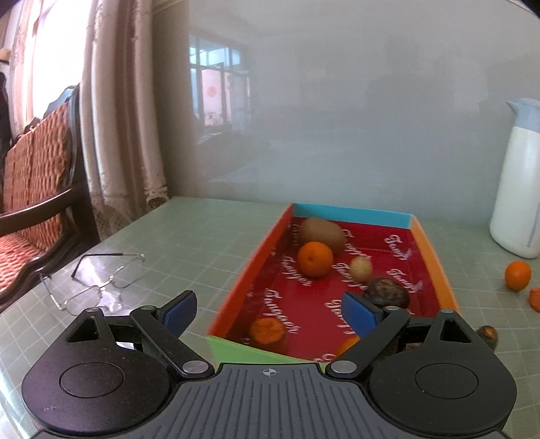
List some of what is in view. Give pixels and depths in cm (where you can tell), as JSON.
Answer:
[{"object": "red-lined box", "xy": [435, 260], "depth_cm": 19.7}, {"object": "wooden chair", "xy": [34, 189]}, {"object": "small pale fruit", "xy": [360, 267], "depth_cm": 25.5}, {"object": "kiwi", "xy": [322, 232], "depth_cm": 29.2}, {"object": "dark wrinkled fruit", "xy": [387, 293], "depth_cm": 20.6}]

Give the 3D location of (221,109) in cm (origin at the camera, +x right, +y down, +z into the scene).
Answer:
(-10.4, -26.9, 49.3)

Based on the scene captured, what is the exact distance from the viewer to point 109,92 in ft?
1.39

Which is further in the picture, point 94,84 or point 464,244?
point 94,84

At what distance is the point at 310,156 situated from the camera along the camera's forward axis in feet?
1.55

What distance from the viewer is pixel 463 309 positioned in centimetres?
20.7

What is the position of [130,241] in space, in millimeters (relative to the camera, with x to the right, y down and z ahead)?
(-230, 12, 374)

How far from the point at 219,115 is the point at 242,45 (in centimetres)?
16.7

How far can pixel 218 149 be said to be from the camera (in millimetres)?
536

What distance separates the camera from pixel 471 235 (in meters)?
0.34

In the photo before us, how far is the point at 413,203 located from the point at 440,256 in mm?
164

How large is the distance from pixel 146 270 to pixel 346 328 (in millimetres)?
249

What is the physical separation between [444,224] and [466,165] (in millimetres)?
126

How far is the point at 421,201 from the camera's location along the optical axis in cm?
42.4

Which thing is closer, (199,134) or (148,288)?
(148,288)

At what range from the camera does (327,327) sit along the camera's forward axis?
211 millimetres

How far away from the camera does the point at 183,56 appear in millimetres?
463

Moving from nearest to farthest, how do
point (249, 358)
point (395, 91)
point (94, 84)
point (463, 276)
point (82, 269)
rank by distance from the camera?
point (249, 358) < point (463, 276) < point (82, 269) < point (395, 91) < point (94, 84)
